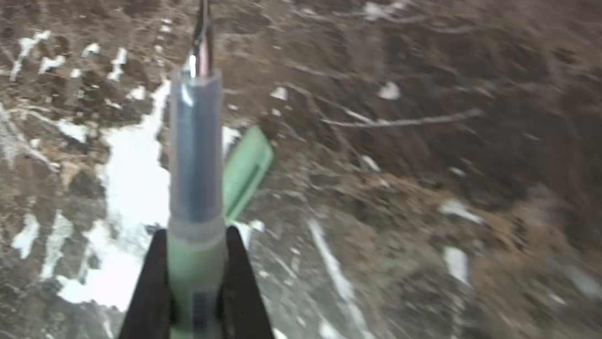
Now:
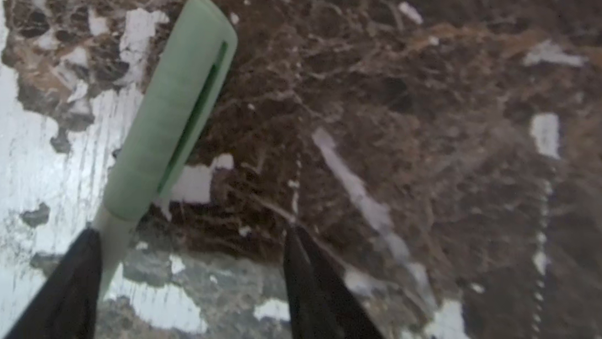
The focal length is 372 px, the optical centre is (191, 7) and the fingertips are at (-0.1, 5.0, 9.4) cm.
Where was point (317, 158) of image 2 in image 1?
[310, 238]
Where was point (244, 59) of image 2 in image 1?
[276, 167]
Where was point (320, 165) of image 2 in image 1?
[312, 243]
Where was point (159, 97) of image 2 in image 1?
[227, 176]
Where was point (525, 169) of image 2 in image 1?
[442, 284]
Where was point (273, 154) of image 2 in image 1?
[286, 229]
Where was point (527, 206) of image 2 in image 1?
[445, 313]
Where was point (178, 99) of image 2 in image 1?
[236, 177]
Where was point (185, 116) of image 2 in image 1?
[238, 190]
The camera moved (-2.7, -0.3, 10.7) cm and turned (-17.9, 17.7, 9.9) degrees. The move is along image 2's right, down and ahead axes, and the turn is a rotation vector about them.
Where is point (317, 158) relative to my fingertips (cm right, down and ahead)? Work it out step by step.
Same point in image 1: (310, 238)
Lens distortion: small
Corrected for the turn = (310, 238) rotated by (17.9, -17.7, -9.9) degrees = (207, 81)
Parallax in x = 207 - 317 = -110 px
Pixels from centre = 207 - 191 = 16 px
Depth = (focal length * move right - pixels from centre * move ahead) / parallax = (372 * (-2.7) - 16 * 10.7) / (-110) = (-1004.4 - 171.2) / (-110) = -1175.6 / (-110) = 10.7 cm
Right of the camera: about 3.6 cm
Down from the camera: about 4.0 cm
Offset = (right, down, depth) - fingertips = (3.6, 4.0, 10.7) - (-0.1, 5.0, 9.4) = (3.7, -1.0, 1.3) cm
Between the fingers? maybe
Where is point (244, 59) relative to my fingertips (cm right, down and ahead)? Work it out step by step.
Same point in image 1: (276, 167)
Lens distortion: small
Corrected for the turn = (276, 167) rotated by (17.9, -17.7, -9.9) degrees = (171, 34)
Parallax in x = 171 - 244 = -73 px
Pixels from centre = 171 - 191 = -20 px
Depth = (focal length * move right - pixels from centre * move ahead) / parallax = (372 * (-2.7) - (-20) * 10.7) / (-73) = (-1004.4 - (-214)) / (-73) = -790.4 / (-73) = 10.8 cm
Right of the camera = (x - centre x) * depth / focal length = (244 - 191) * 10.8 / 372 = 1.5 cm
Down from the camera = (y - centre y) * depth / focal length = (59 - 7) * 10.8 / 372 = 1.5 cm
Offset = (right, down, depth) - fingertips = (1.5, 1.5, 10.8) - (-0.1, 5.0, 9.4) = (1.6, -3.5, 1.4) cm
Between the fingers? no
